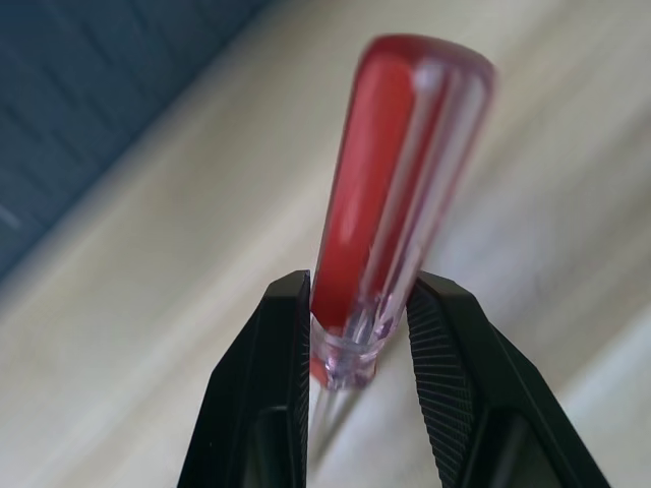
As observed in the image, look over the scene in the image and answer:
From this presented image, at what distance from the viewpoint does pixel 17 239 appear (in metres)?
0.224

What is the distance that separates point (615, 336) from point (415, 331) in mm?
122

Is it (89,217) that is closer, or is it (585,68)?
(585,68)

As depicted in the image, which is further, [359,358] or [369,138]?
[359,358]

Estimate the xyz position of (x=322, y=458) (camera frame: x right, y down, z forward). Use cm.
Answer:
(-0.1, 9.6, 17.9)

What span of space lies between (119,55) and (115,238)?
10.0 centimetres

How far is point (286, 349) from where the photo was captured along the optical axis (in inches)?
2.59

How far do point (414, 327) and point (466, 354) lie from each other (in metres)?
0.025

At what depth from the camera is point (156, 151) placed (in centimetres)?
23.5

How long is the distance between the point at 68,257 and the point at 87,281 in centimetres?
2.2

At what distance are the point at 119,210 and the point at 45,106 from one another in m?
0.070

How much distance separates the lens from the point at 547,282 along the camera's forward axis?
170 mm

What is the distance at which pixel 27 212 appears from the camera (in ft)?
0.707

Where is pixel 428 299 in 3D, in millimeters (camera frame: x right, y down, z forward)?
(20, 11, 78)

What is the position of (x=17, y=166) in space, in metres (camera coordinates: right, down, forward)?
(-0.150, -0.038, 0.193)

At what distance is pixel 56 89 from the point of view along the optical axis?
0.587 feet

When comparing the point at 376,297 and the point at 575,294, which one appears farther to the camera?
the point at 575,294

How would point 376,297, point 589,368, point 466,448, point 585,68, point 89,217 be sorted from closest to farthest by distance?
point 466,448
point 376,297
point 589,368
point 585,68
point 89,217

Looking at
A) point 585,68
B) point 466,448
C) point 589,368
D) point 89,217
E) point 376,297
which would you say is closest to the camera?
point 466,448

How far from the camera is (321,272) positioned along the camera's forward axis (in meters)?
0.087

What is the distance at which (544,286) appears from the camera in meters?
0.170

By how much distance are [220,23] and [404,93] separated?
0.188 m

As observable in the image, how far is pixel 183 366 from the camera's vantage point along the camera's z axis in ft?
0.681
